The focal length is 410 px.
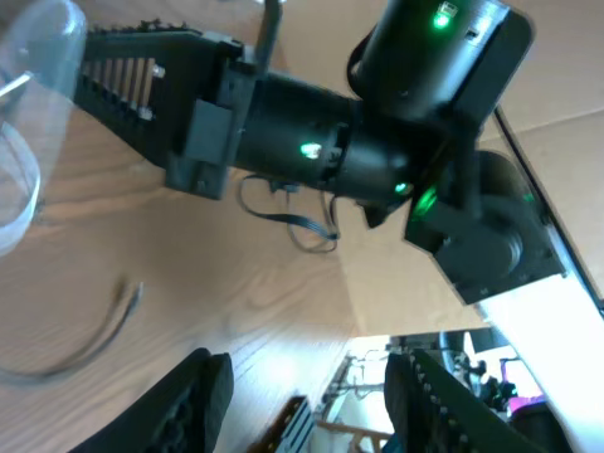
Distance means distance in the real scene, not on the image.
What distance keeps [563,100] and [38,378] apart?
0.890 m

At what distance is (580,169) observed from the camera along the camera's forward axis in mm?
765

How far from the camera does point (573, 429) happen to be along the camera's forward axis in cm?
27.8

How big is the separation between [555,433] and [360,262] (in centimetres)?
69.0

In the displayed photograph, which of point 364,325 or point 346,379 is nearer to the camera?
point 364,325

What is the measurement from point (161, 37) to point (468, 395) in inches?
7.46

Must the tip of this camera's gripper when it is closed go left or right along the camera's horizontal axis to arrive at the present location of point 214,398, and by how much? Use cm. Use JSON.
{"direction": "left", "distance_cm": 2.1}

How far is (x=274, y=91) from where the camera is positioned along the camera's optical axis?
202 mm

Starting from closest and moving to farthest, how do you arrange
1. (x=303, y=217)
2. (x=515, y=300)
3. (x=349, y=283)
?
(x=515, y=300), (x=303, y=217), (x=349, y=283)

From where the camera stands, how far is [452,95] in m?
0.195

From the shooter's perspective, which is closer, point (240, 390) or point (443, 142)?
point (443, 142)

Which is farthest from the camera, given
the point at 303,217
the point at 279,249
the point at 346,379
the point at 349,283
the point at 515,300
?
the point at 346,379

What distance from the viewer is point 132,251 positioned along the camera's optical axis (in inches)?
18.20

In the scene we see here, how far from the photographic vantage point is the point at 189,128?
182 mm

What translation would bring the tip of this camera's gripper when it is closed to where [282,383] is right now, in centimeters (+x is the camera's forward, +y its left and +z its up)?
(59.1, 3.4, -23.0)

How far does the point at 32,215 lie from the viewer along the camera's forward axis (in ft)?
1.210

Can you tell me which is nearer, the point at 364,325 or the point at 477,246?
the point at 477,246

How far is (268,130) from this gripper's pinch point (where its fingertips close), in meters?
0.136

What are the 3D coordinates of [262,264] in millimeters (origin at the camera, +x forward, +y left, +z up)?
(696, 67, -65)

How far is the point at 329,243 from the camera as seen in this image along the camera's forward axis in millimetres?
966

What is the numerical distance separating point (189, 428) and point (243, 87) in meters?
0.138

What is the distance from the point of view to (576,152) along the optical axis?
0.760 meters

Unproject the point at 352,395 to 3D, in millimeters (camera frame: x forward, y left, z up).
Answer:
(2869, -359, -1194)

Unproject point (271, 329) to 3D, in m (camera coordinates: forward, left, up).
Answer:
(0.684, 0.052, -0.171)

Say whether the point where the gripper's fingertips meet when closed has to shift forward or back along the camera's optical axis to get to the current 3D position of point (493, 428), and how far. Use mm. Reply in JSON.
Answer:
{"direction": "back", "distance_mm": 35}

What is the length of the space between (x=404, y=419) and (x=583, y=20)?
0.869 metres

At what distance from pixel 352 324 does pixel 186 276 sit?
585mm
